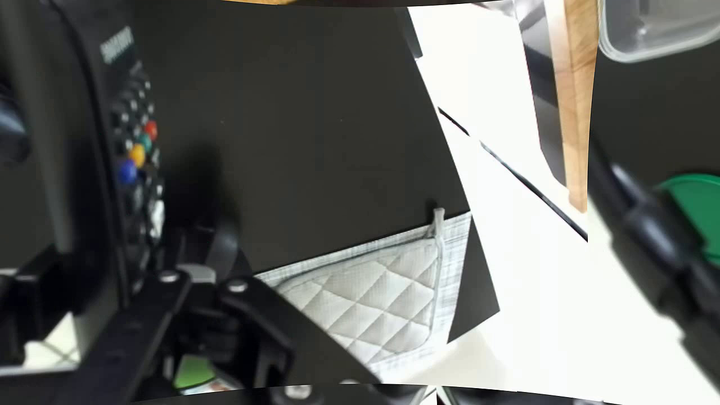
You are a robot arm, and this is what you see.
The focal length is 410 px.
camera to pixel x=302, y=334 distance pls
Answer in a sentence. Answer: The range from the camera to pixel x=302, y=334 is 101 millimetres.
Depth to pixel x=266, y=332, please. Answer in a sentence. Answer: From the look of it, pixel x=266, y=332 is 97 millimetres from the camera.
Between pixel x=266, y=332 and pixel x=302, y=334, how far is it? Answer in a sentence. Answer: The actual distance between pixel x=302, y=334 and pixel x=266, y=332 is close to 9 millimetres.
